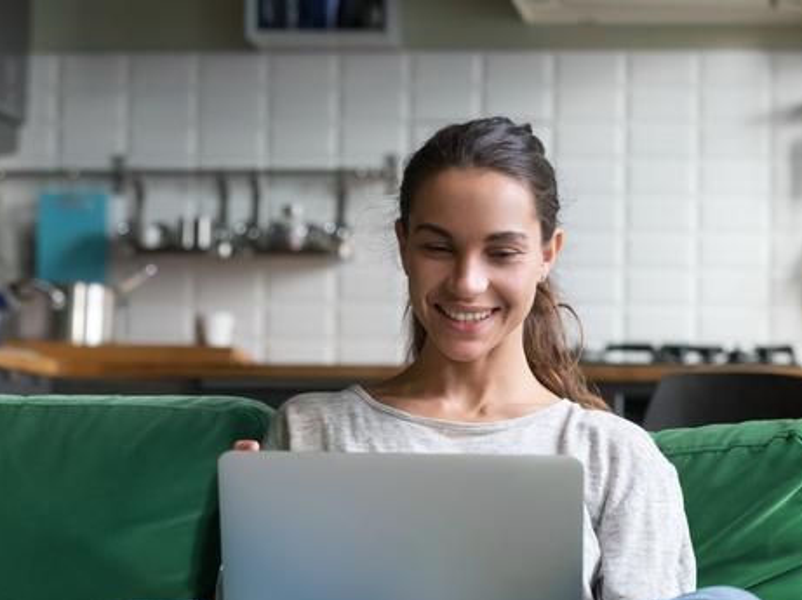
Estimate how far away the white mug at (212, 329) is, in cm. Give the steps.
Opposite edges: (194, 328), (235, 328)
Real size ≈ 12.2 cm
Apparent size = 235 - 194 = 41 px
Focal length ≈ 1710 px
Distance from the camera = focal length * real size / apparent size = 1710 * 12.2 / 41 = 508.8 cm
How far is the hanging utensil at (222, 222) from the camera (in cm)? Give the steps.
Opposite edges: (224, 174), (224, 258)
Real size ≈ 25.2 cm
Apparent size = 258 - 174 = 84 px
Distance from the camera = focal length * real size / apparent size = 1710 * 25.2 / 84 = 513.0 cm
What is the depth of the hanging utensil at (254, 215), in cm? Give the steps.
Opposite edges: (257, 173), (247, 246)
Real size ≈ 22.1 cm
Apparent size = sqrt((257 - 247)^2 + (246 - 173)^2) = 74 px
Distance from the camera = focal length * real size / apparent size = 1710 * 22.1 / 74 = 510.7 cm
